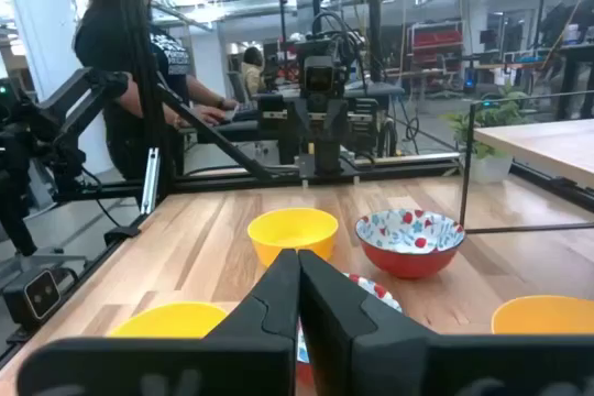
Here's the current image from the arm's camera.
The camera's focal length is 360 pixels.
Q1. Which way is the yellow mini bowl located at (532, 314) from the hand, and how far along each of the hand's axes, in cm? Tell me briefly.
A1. About 21.1 centimeters right, 13.4 centimeters down and 14.3 centimeters forward.

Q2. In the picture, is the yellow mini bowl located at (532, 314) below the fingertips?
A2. Yes.

